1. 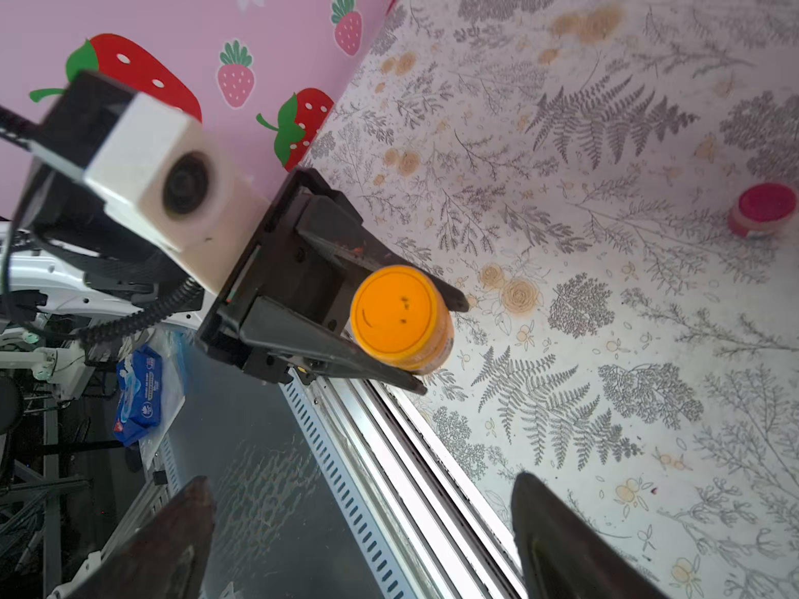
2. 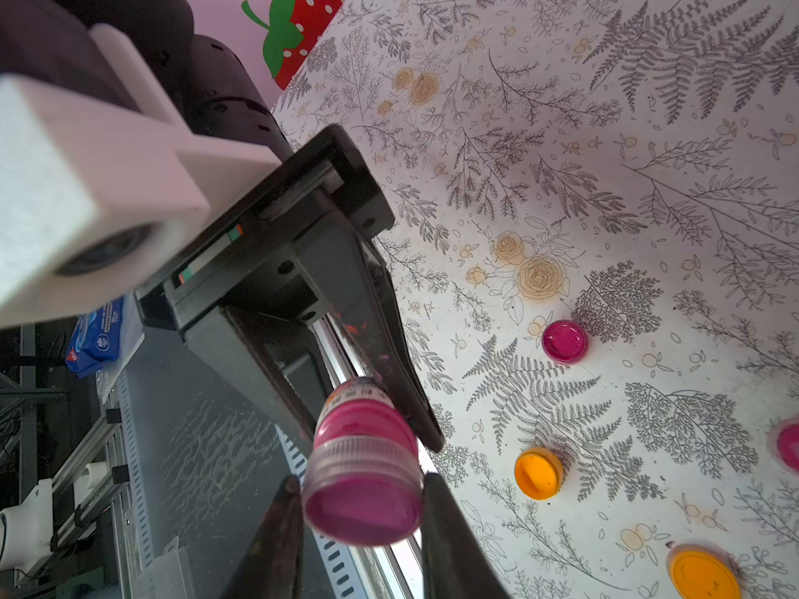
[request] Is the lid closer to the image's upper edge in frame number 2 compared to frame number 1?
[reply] no
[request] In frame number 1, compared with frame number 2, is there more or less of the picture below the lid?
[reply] more
